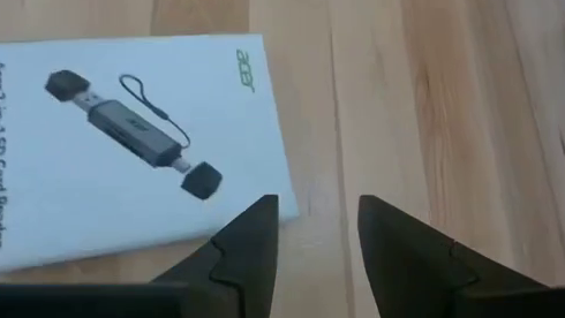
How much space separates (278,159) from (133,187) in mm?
57

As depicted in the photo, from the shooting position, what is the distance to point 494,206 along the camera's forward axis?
19.2 cm

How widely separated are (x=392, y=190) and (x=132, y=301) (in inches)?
6.23

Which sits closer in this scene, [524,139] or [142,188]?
[142,188]

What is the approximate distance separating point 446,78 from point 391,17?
0.046 meters

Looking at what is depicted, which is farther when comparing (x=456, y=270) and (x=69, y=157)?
(x=69, y=157)

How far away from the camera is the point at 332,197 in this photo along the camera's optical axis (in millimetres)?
172

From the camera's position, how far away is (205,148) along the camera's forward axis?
15.0cm

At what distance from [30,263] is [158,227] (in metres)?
0.042

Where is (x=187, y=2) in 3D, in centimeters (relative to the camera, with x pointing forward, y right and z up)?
(17.8, -4.6, 7.5)

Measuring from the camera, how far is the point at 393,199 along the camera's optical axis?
7.04 inches

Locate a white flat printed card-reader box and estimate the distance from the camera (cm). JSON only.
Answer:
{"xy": [111, 153], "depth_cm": 14.1}

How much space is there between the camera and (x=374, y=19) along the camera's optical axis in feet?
0.664

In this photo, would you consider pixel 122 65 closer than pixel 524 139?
Yes

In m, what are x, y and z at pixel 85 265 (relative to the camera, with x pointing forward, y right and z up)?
(0.141, -0.073, -0.040)

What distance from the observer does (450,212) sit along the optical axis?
0.184 metres

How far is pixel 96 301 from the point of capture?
36 millimetres

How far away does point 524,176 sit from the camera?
0.201 m
